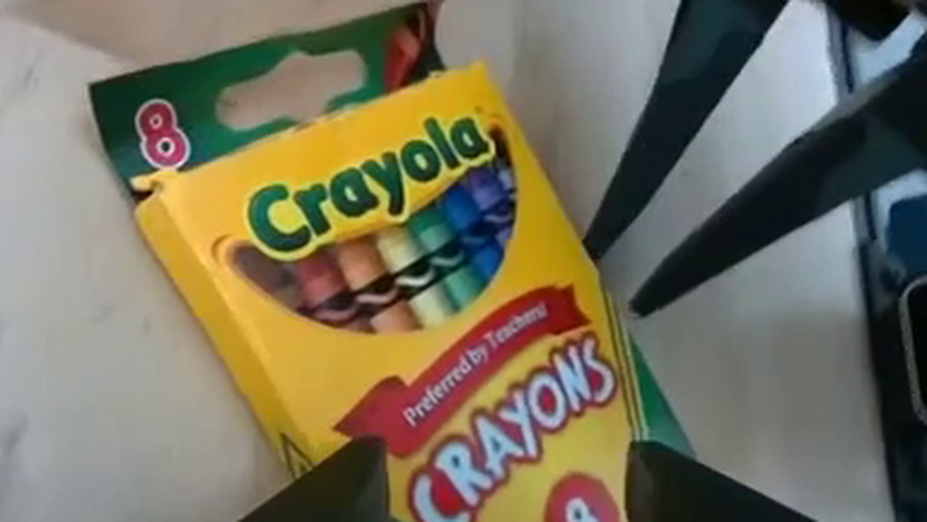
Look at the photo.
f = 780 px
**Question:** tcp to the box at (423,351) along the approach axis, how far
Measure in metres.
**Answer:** 0.018 m

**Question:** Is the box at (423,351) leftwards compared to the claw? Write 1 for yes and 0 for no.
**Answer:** 1

